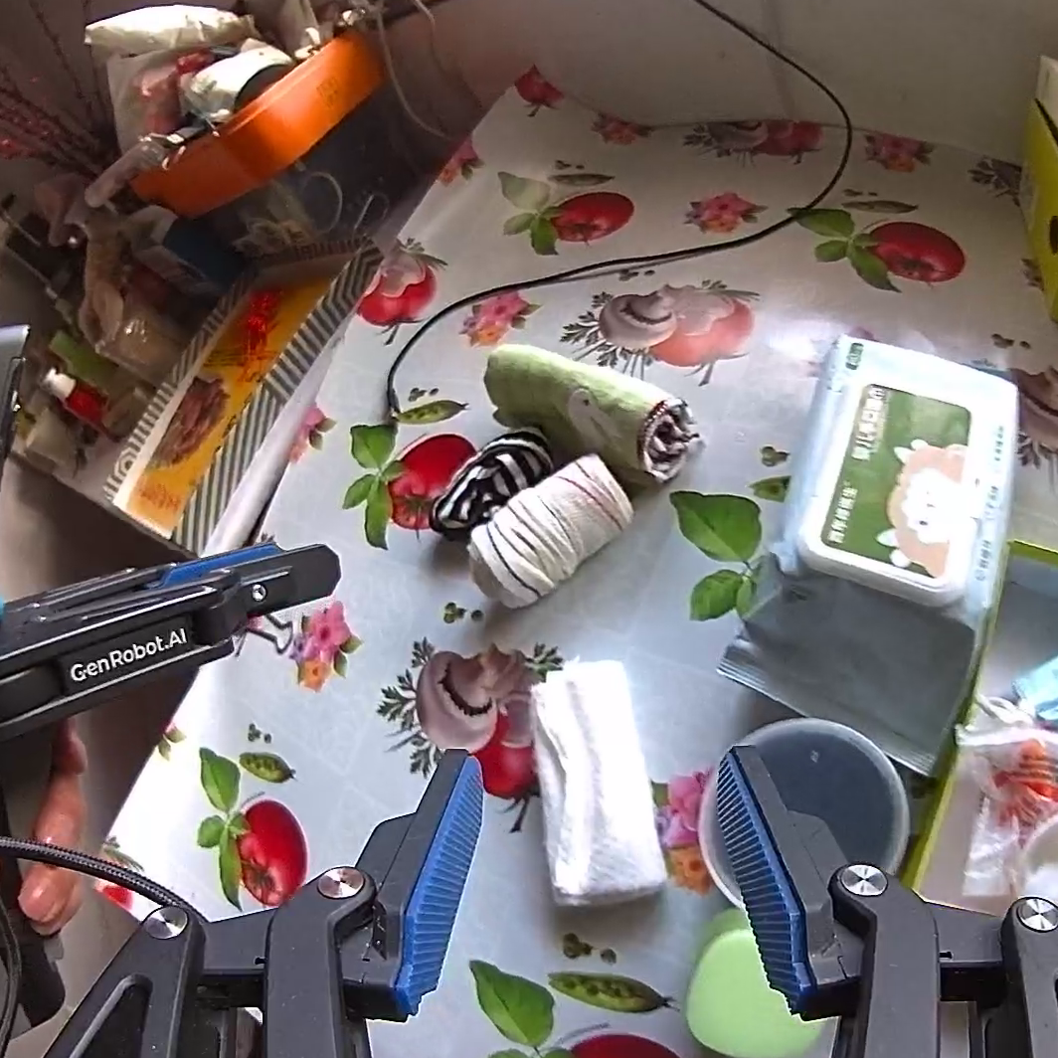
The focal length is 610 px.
Would a 7 cm slot accommodate the white cloth at (605,856) widthwise? Reply YES or NO.
YES.

How far off is the green towel at (626,421) from whoever took this picture? (Unit: centimetres) Use a full sentence.
The scene depth at the green towel at (626,421) is 26.8 cm.

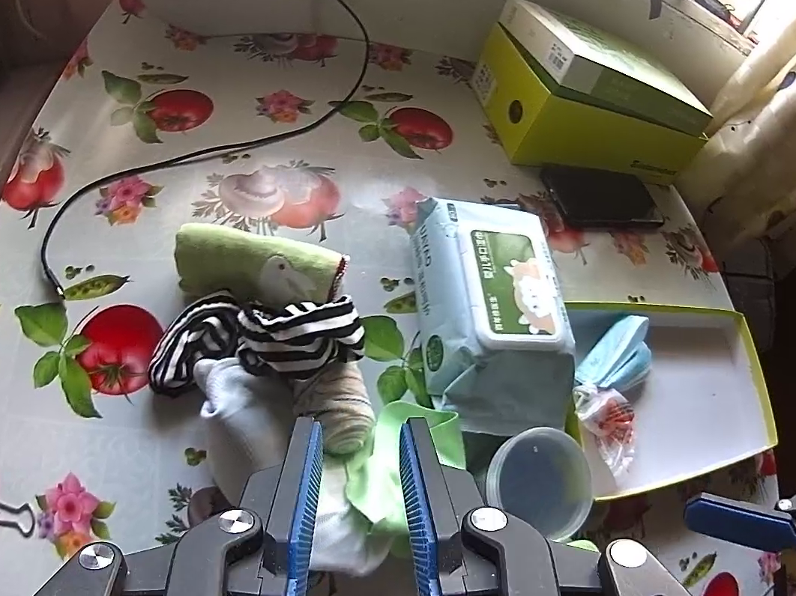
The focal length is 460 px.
Would a 1.7 cm slot accommodate the green cloth at (215,257) widthwise? Reply YES or NO.
NO.

How far off is the green cloth at (215,257) from whoever took this picture? (Unit: centimetres) Use a full sentence.
The scene depth at the green cloth at (215,257) is 27.9 cm.

